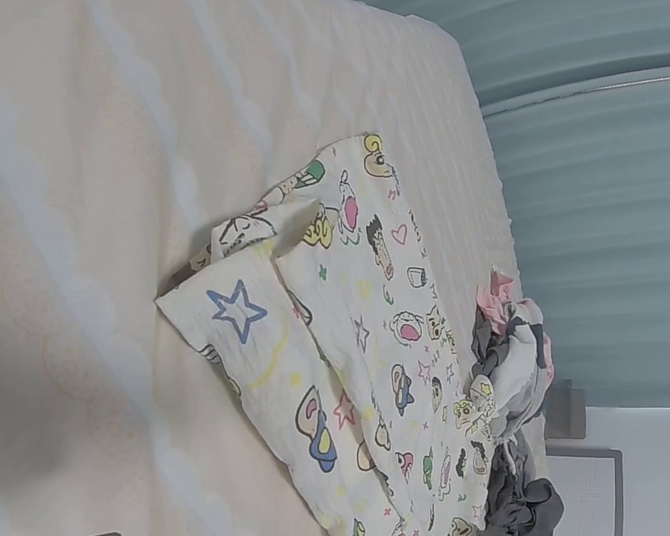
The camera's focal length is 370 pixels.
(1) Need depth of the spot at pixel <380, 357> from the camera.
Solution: Approximately 318 millimeters.
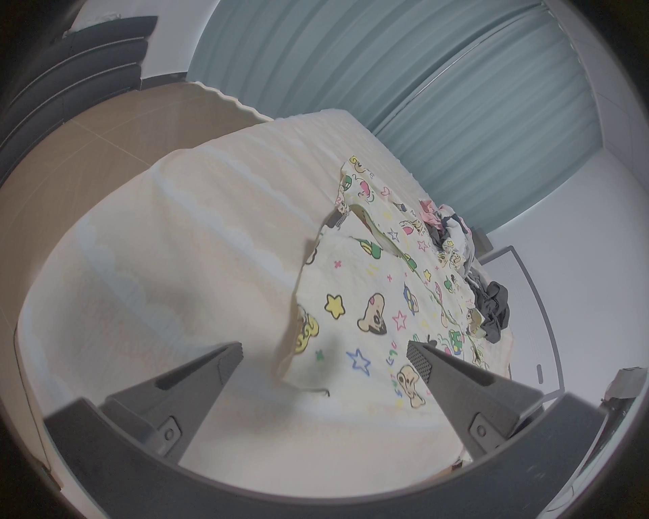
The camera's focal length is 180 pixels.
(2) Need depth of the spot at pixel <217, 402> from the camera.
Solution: Approximately 68 millimeters.
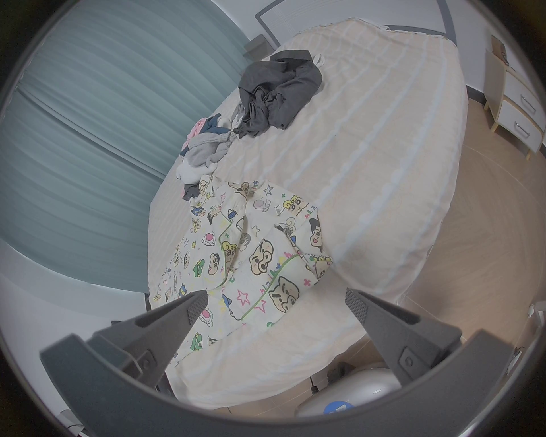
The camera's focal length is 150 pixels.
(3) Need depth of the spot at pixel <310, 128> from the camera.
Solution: Approximately 302 millimeters.
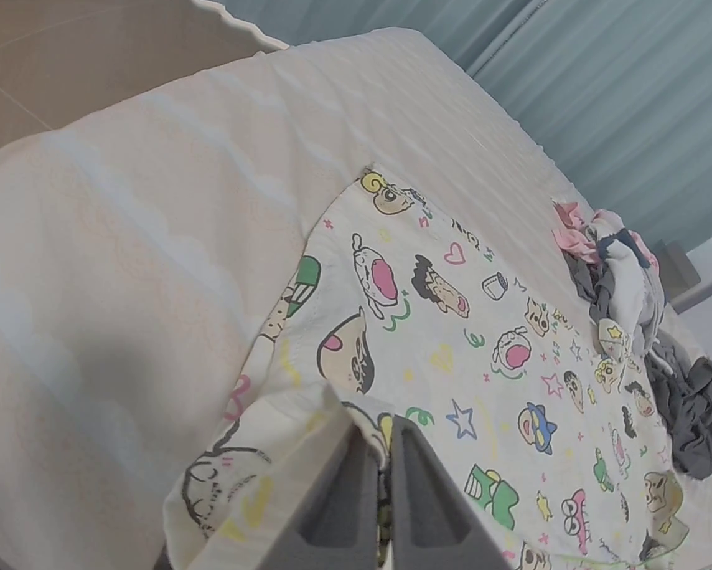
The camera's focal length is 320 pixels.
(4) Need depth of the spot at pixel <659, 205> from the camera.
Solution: Approximately 1217 millimeters.
